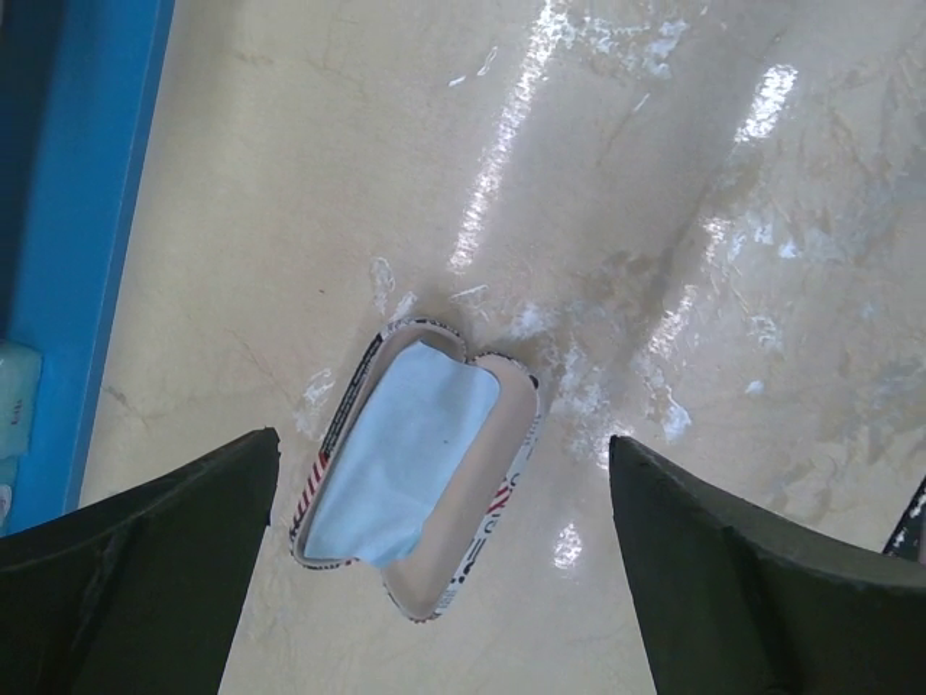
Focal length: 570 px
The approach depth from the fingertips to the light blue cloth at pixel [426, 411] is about 10.4 cm.
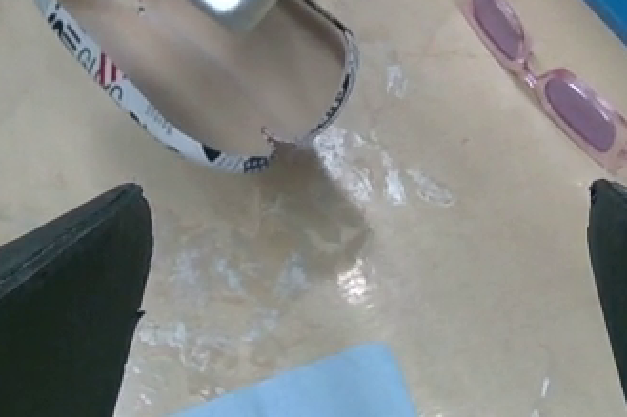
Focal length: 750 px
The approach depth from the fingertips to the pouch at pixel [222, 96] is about 15.2 cm.
